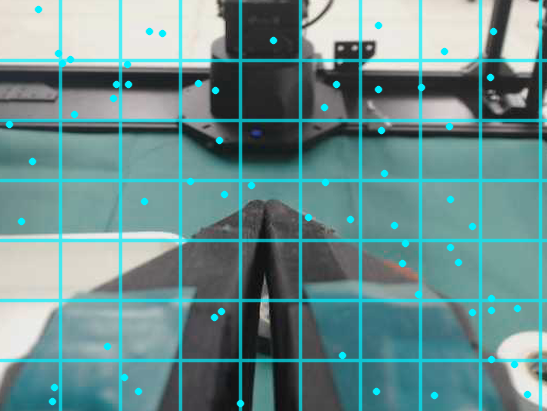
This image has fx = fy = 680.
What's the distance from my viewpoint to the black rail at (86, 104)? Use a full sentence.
The distance from the camera to the black rail at (86, 104) is 90.4 cm.
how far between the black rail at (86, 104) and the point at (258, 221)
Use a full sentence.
A string stretched from the black rail at (86, 104) to the point at (258, 221) would measure 80.7 cm.
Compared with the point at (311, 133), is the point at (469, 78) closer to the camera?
No
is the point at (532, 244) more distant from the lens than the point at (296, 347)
Yes
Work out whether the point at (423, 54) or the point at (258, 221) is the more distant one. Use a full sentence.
Of the two, the point at (423, 54) and the point at (258, 221), the farther is the point at (423, 54).
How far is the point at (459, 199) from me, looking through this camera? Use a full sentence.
The camera sees the point at (459, 199) at a depth of 74.5 cm.
